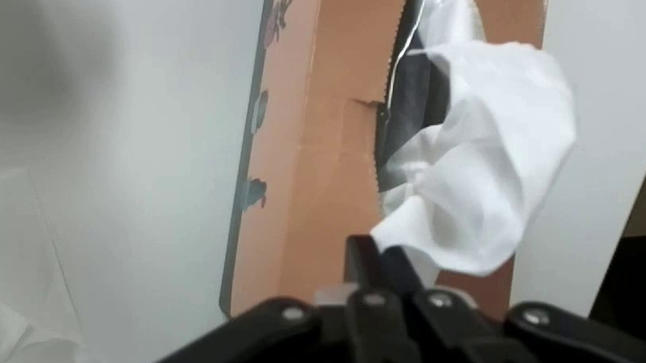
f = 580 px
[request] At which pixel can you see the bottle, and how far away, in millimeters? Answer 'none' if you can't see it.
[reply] none
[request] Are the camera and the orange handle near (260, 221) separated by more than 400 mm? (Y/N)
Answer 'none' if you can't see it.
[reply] none
